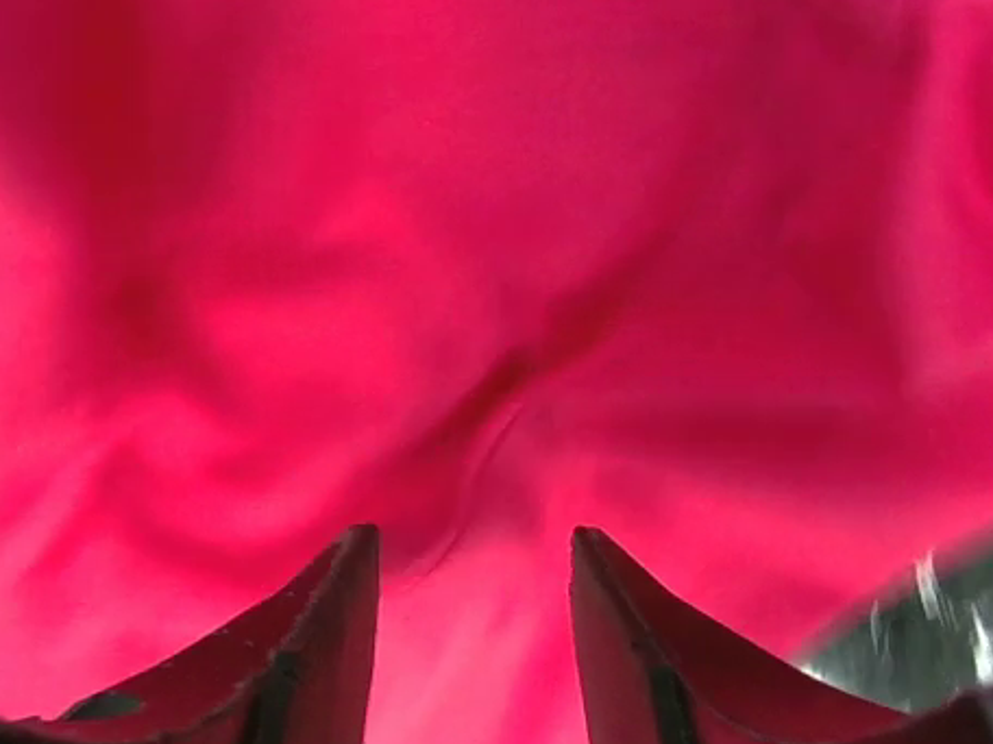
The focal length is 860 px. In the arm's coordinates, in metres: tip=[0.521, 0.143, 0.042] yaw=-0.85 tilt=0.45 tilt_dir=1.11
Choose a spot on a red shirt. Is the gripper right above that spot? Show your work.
Red shirt: pixel (427, 190)
Going straight down, the gripper lands at: (484, 505)
Error right in the image ≈ -0.009 m
Error up in the image ≈ 0.058 m
Image right, in the arm's axes = (cos(yaw), sin(yaw)) = (cos(-0.85), sin(-0.85)) = (0.660, -0.751)
Image up, in the arm's axes = (-sin(yaw), cos(yaw)) = (0.751, 0.660)
Move = error right × image right + error up × image up = -0.009 × (0.660, -0.751) + 0.058 × (0.751, 0.660) = (0.038, 0.045) m
Target = tip + move = (0.521, 0.143) + (0.038, 0.045) = (0.559, 0.188) m
Length of the move = √(0.038² + 0.045²) = 0.059 m
Lined up (within 0.02 m)? 0.059 ≥ 0.02, so no
